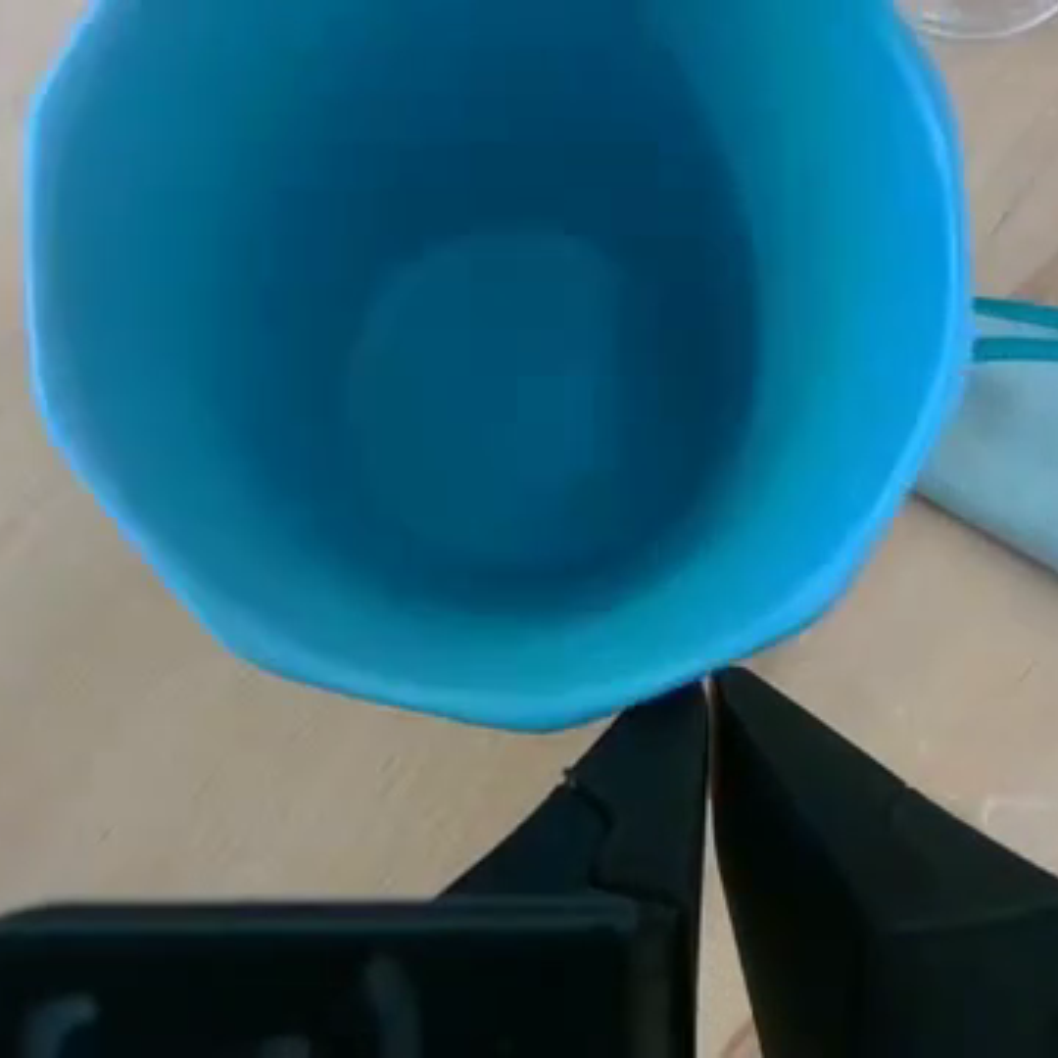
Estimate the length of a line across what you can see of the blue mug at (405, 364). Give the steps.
Actual size ≈ 8.5 cm
Edge pixels: (33, 364), (962, 364)
Size in pixels = 962 − 33 = 929 px
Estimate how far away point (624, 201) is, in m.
0.15
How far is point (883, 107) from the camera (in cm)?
9.5
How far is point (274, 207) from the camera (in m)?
0.12
